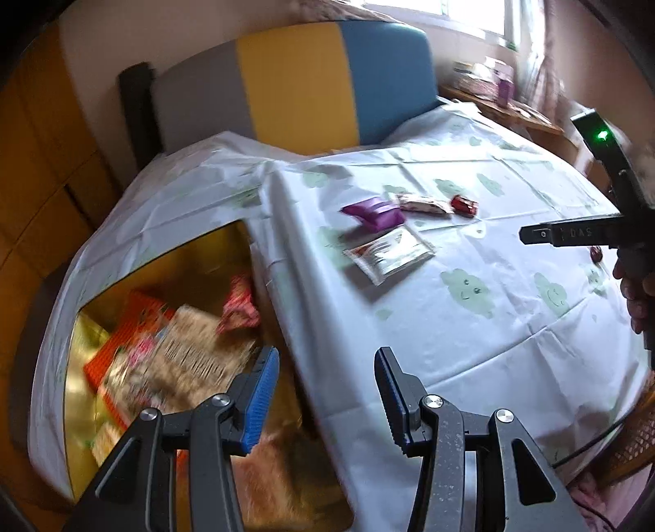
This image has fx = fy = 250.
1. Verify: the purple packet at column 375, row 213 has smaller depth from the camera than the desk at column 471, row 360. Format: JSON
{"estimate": false}
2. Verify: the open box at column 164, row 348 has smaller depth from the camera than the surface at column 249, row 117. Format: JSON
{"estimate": true}
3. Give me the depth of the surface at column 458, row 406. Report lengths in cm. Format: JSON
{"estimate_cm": 15.9}
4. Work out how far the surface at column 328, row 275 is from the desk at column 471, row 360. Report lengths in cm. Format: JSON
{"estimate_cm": 15.1}
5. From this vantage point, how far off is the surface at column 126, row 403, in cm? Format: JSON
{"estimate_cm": 17.1}
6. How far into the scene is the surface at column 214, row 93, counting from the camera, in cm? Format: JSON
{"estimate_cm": 63.5}
